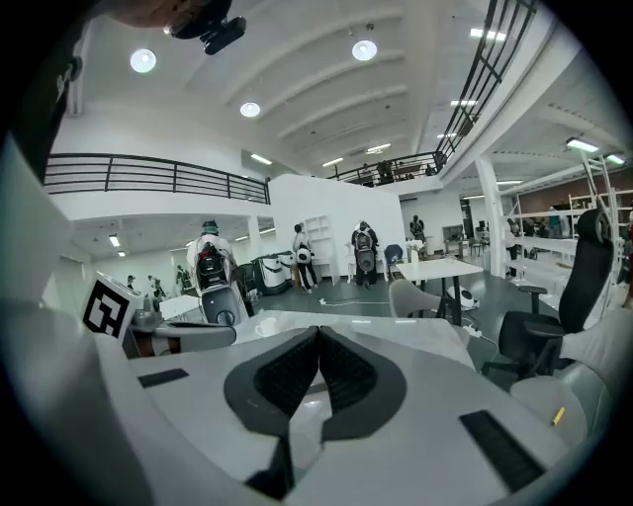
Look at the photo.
> Tell me the distance between the spot at (441, 205) and the spot at (226, 131). I need it in m. Just the number.
8.32
> Kindly provide the distance between the spot at (211, 290) and the spot at (247, 196). I need it in m. Just the number.
4.26
> How far off is the spot at (291, 269) from whoever took this picture in m? Just the number.
4.55
> I need the actual distance from the spot at (236, 141) to the spot at (291, 269), not the on-screen one. I need it in m. Just the number.
4.86
> the depth at the spot at (344, 154) in m? Just the number.
7.59
> Please report the distance between the lens and the spot at (226, 131). I need it in m. Just the number.
3.73
> Figure out whether the spot at (441, 205) or the spot at (236, 141) is nearer the camera.
spot at (236, 141)
